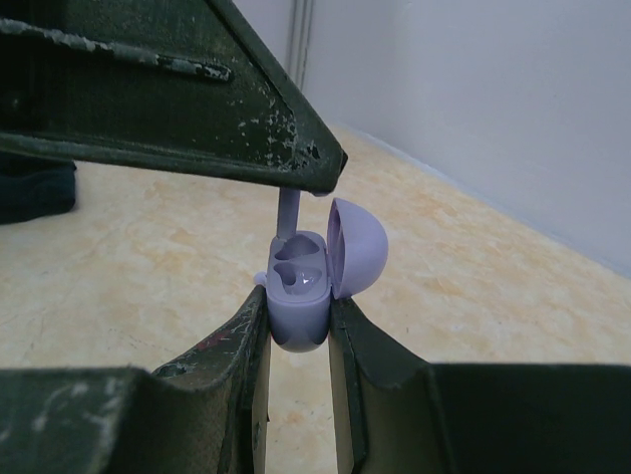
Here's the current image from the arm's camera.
Point (73,190) is how far from the camera? Give it in inches.
Answer: ~19.4in
Measure point (21,345) to the greyish-purple charging case at (301,288), straight line. Give it in inches.
Answer: ~12.7in
Please report the distance between the lens and the greyish-purple charging case at (301,288). Give it in inches.
Answer: ~4.8in
What's the depth to point (169,253)? Give it in inches.
Answer: ~17.4in
Give me the depth of point (308,344). Give it in inches.
Answer: ~4.9in
Depth of point (552,353) minus depth of point (21,345)? Give it in inches.
Answer: ~2.9in
